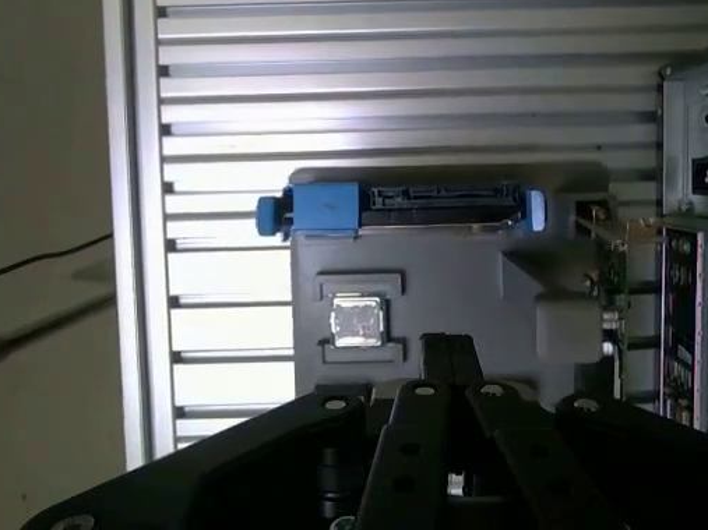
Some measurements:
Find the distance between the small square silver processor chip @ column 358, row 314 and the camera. The range from the camera to the small square silver processor chip @ column 358, row 314 is 36.3 cm.
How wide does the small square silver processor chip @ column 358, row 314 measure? The small square silver processor chip @ column 358, row 314 is roughly 3.4 cm across.
